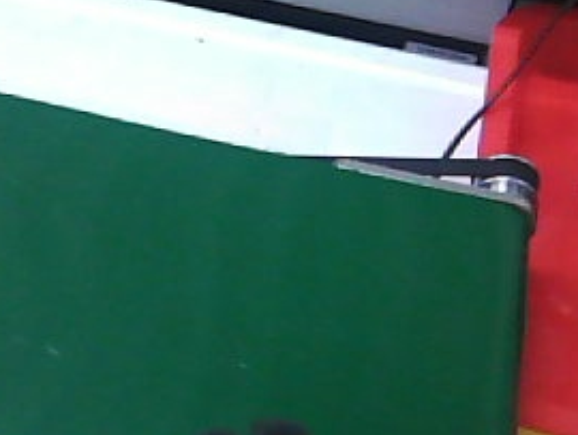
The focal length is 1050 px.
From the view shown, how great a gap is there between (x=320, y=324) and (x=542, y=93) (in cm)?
24.7

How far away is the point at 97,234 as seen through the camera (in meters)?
0.371

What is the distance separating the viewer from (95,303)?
1.155 ft

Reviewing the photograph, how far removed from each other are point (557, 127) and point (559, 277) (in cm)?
9.8

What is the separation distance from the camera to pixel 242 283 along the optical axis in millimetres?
364

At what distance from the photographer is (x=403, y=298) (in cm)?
36.7

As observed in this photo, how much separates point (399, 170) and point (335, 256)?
2.21 inches

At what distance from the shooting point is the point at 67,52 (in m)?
0.537

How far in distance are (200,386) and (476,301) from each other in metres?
0.102

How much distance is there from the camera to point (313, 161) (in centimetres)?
40.4

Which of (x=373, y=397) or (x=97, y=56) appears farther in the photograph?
(x=97, y=56)

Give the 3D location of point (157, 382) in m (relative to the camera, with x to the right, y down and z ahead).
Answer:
(-0.042, 0.053, 0.336)

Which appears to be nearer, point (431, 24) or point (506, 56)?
point (506, 56)

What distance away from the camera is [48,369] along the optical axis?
1.095ft

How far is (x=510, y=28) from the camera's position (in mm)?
534

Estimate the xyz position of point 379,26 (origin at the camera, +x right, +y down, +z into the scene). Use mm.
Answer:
(48, -102, 568)

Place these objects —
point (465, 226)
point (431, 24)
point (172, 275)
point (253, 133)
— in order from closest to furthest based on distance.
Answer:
point (172, 275) → point (465, 226) → point (253, 133) → point (431, 24)

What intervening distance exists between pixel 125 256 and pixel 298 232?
63 millimetres

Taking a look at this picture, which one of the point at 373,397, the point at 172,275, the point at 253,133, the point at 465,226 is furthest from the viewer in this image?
the point at 253,133

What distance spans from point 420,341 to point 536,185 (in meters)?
0.092

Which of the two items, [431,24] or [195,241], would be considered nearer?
[195,241]

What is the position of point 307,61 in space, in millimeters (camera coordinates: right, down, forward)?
(9, -82, 552)

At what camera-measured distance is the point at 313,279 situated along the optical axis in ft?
1.208
